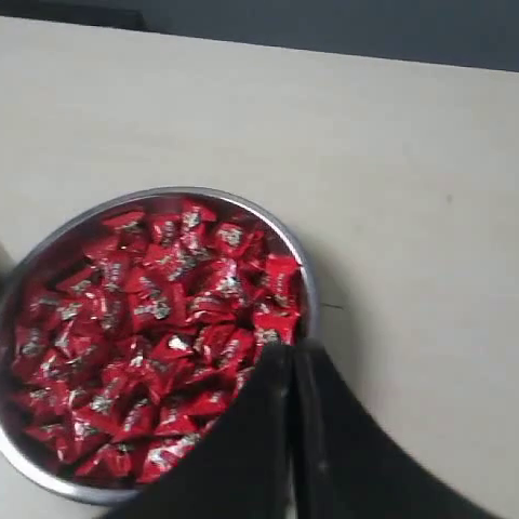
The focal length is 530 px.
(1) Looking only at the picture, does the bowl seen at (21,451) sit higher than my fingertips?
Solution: no
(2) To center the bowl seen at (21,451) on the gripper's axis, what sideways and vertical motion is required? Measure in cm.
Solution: left: 16.0 cm, then down: 15.6 cm
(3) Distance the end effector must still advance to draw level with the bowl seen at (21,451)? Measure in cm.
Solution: ~15.3 cm
